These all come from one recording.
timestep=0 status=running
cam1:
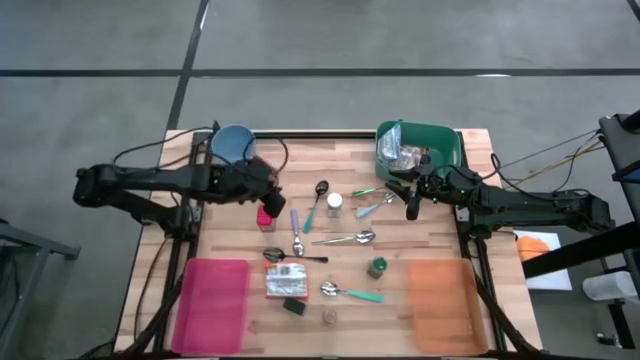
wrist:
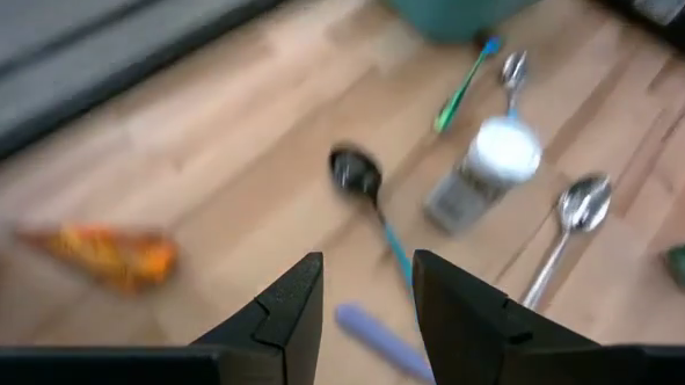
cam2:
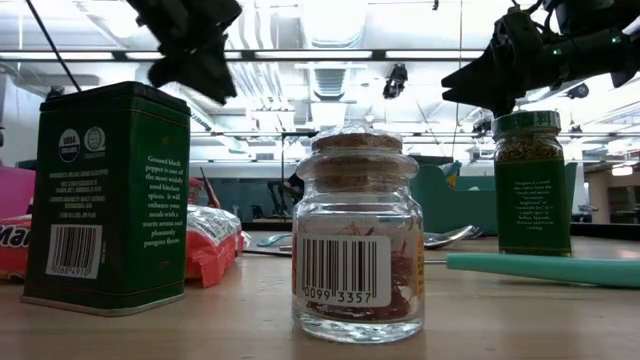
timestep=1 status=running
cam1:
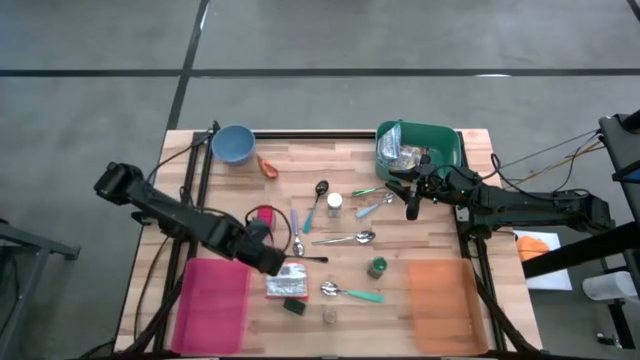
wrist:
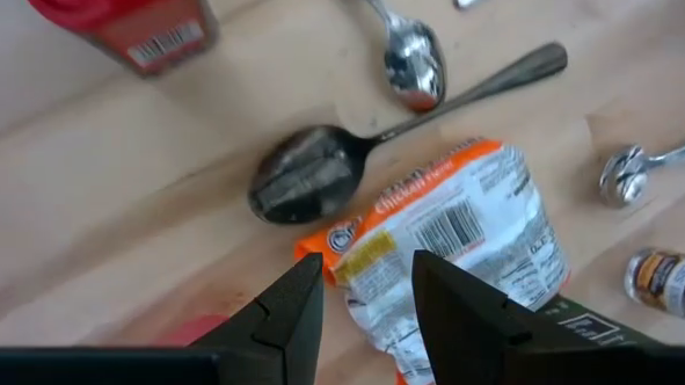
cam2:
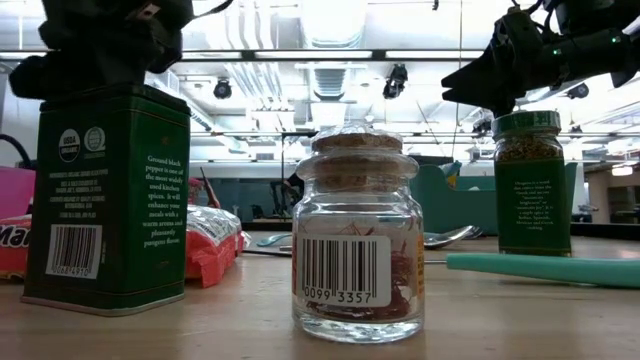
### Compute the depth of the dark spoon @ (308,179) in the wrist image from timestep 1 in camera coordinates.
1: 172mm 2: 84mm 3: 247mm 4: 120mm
1

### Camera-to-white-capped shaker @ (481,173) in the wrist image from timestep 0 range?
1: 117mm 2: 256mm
2

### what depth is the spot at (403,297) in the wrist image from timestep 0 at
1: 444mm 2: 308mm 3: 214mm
2

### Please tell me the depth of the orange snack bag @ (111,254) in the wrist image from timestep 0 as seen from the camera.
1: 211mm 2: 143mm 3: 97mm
1

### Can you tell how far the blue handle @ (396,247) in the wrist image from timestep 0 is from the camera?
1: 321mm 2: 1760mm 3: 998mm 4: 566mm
1

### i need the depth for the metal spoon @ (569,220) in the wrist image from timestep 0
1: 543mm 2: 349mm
2

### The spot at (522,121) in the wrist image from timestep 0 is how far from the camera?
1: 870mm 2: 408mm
2

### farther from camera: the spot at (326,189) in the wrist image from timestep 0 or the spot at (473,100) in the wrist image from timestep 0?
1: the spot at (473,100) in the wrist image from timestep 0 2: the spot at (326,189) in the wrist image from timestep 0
1

